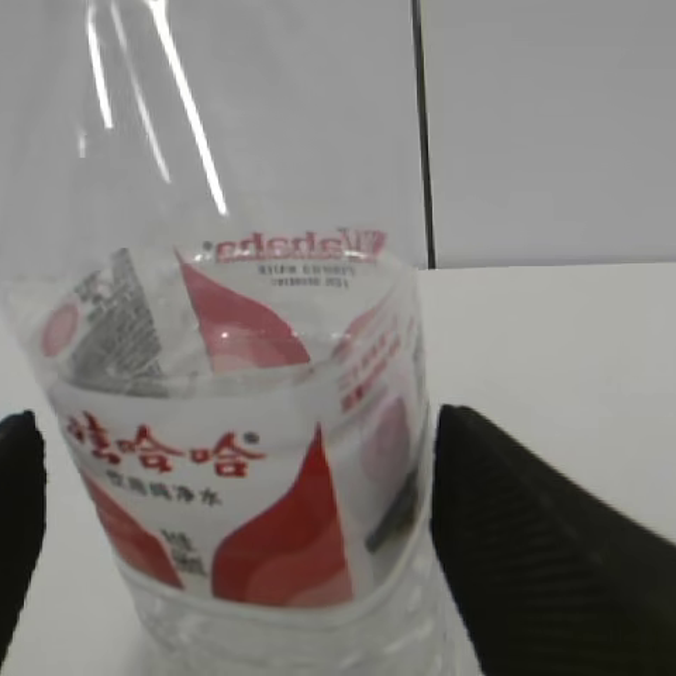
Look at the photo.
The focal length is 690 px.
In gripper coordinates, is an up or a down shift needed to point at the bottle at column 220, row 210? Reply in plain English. In the gripper's own frame, the vertical direction toward the bottle at column 220, row 210 is down.
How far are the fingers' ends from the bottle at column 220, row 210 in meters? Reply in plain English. The distance separating the bottle from the fingertips is 0.303 m.
